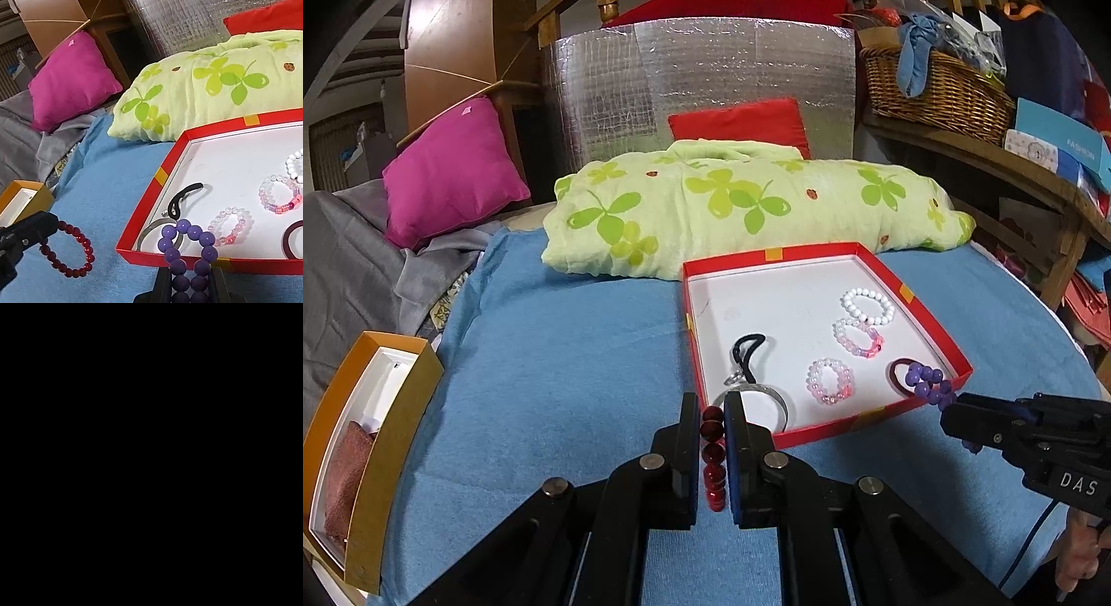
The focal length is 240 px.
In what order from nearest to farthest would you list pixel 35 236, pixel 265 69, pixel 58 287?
pixel 35 236 < pixel 58 287 < pixel 265 69

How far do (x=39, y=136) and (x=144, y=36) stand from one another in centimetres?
63.9

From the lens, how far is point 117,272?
259mm

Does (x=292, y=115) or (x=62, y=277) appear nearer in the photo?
(x=62, y=277)

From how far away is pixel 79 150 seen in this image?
2.311ft

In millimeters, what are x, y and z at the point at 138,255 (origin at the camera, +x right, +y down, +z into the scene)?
(-16, 111, 237)

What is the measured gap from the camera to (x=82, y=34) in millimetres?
882

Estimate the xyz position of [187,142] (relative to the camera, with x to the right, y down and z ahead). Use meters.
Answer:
(0.065, -0.017, 0.437)

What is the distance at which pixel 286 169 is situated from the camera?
0.261 meters

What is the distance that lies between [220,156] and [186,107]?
0.142m

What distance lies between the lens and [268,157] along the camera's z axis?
29.7 centimetres

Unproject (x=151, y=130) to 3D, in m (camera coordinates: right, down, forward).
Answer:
(-0.001, -0.044, 0.496)

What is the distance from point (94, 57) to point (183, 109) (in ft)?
1.892

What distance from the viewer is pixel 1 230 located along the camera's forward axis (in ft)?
0.543

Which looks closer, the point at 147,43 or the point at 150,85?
the point at 150,85

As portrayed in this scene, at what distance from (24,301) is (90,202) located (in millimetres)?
229

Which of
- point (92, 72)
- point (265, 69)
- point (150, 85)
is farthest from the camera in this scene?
point (92, 72)

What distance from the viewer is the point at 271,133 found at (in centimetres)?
34.1

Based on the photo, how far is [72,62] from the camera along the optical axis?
85.1cm

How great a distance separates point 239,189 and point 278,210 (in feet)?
0.218

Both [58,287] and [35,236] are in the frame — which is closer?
[35,236]

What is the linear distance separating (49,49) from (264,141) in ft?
3.640

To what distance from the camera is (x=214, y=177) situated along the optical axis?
0.319 m
